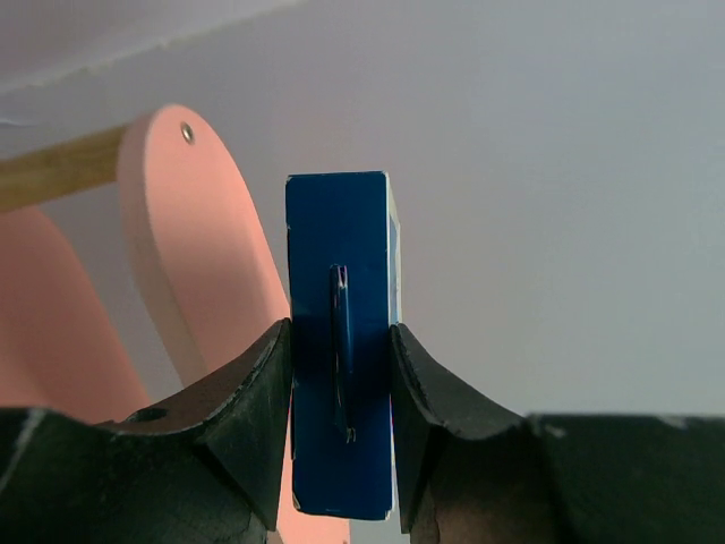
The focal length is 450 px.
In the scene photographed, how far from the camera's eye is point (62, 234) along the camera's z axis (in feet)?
1.35

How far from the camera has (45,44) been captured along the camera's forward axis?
34.4 centimetres

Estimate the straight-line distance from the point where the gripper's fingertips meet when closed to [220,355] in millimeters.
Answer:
118

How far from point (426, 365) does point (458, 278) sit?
0.35 m

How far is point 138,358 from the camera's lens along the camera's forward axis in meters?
0.48

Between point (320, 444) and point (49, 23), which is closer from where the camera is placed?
point (320, 444)

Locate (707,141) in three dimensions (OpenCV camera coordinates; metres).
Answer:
(0.308, -0.120, 0.390)

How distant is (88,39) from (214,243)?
0.22m

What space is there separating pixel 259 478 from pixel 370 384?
2.25 inches

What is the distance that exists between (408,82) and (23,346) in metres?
0.36

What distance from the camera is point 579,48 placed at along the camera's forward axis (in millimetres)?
369

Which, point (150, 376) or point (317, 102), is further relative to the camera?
point (150, 376)

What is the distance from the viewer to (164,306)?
20.8cm

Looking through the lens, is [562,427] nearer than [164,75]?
Yes

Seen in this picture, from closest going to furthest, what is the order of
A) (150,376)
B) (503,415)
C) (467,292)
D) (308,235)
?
(503,415), (308,235), (467,292), (150,376)

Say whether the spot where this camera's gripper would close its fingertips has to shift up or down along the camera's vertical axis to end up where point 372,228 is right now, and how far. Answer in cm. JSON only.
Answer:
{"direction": "up", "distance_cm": 3.3}

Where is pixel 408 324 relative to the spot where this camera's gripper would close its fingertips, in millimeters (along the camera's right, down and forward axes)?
(55, 32, 317)

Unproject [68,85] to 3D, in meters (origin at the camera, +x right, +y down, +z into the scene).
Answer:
(-0.255, -0.167, 0.384)

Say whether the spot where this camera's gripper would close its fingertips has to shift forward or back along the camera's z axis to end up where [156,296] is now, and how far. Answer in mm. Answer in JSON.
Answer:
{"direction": "forward", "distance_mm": 57}

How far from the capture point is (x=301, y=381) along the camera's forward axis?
148mm

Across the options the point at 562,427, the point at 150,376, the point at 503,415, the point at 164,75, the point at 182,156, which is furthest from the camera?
the point at 150,376

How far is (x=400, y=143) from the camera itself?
401 mm

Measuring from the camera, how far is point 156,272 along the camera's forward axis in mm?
204

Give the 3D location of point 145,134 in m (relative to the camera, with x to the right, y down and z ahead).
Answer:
(-0.106, -0.070, 0.218)

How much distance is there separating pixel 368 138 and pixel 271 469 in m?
0.34

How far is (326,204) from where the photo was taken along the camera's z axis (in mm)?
145

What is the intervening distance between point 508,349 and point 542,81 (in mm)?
262
